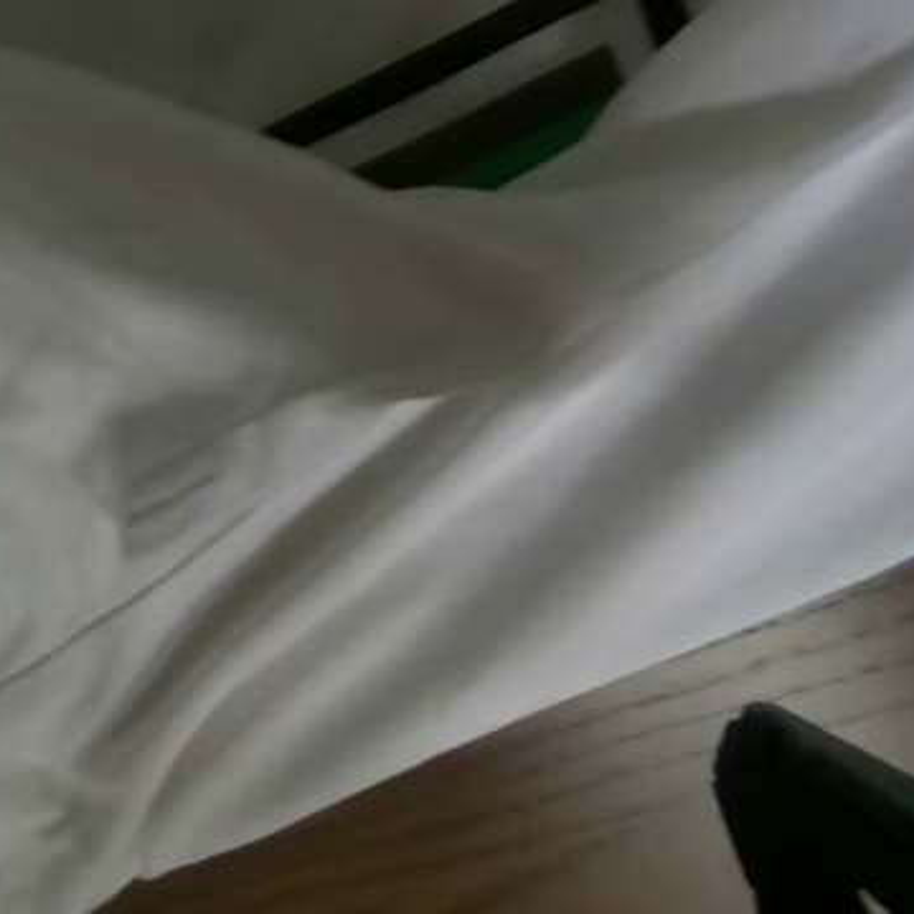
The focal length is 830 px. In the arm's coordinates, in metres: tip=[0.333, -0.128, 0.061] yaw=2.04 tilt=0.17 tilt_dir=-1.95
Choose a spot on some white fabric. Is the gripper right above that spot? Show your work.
White fabric: pixel (100, 435)
Where the gripper would land: (376, 530)
Error right in the picture ~ -0.054 m
Error up in the picture ~ 0.016 m
Picture right, in the arm's axes = (cos(yaw), sin(yaw)) = (cos(2.04), sin(2.04)) = (-0.452, 0.892)
Picture up, in the arm's axes = (-sin(yaw), cos(yaw)) = (-0.892, -0.452)
Move = error right * picture right + error up * picture up = -0.054 * (-0.452, 0.892) + 0.016 * (-0.892, -0.452) = (0.010, -0.055) m
Target = tip + move = (0.333, -0.128) + (0.010, -0.055) = (0.343, -0.183) m
Distance to move = sqrt(0.010**2 + (-0.055)**2) = 0.056 m
Lined up (within 0.02 m)? 0.056 >= 0.02, so no
